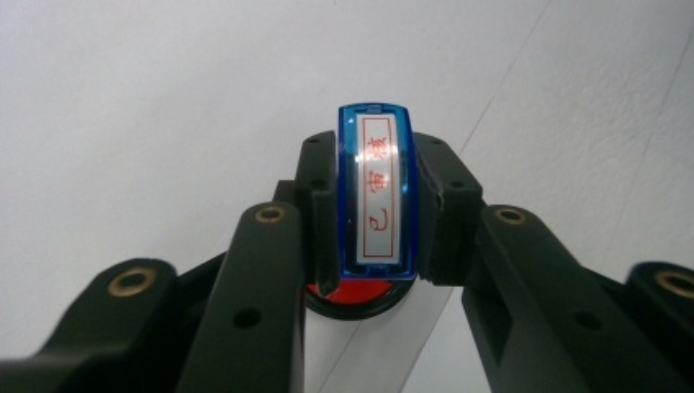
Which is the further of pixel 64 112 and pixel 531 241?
pixel 64 112

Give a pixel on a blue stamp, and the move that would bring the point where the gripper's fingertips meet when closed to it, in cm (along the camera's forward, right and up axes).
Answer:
(377, 192), offset (-0.7, 0.4, -0.3)

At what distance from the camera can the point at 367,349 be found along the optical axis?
0.163 m

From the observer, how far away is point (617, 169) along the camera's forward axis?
0.203 meters

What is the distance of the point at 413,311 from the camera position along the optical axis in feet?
0.558

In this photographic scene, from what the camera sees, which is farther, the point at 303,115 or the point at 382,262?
the point at 303,115

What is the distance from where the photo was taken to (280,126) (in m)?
0.199

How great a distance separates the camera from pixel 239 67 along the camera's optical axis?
21.1cm

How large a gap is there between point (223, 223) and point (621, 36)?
11.06 inches

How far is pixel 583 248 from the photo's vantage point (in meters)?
0.186

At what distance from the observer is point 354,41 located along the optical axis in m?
0.222

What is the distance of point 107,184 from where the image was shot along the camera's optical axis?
18.2cm

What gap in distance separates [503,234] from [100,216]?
0.186 meters

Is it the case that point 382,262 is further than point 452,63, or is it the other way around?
point 452,63

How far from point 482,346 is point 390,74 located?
17.4cm

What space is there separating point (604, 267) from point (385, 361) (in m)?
0.124

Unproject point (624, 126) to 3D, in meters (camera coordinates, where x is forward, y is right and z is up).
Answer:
(0.213, 0.168, 0.042)

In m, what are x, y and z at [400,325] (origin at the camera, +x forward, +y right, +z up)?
(0.168, 0.025, -0.061)
